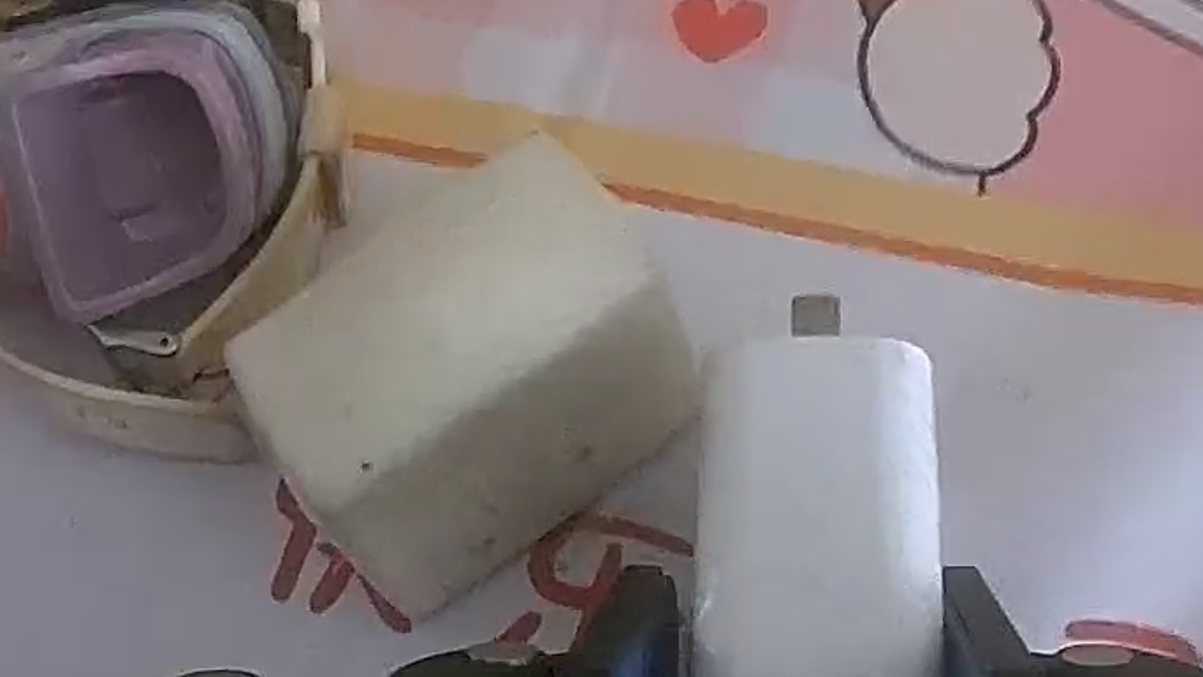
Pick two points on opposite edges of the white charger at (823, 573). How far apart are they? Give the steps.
Actual size ≈ 2.3 cm
Endpoints: (693, 573), (941, 573)
Size in pixels = 941 - 693 = 248 px
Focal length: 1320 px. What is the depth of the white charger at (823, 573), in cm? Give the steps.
Depth = focal length * actual size / size in pixels = 1320 * 2.3 / 248 = 12.2 cm
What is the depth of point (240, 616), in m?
0.175
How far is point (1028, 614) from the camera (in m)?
0.175
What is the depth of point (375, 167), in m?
0.215
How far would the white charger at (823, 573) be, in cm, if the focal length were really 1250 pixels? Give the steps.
Depth = focal length * actual size / size in pixels = 1250 * 2.3 / 248 = 11.6 cm
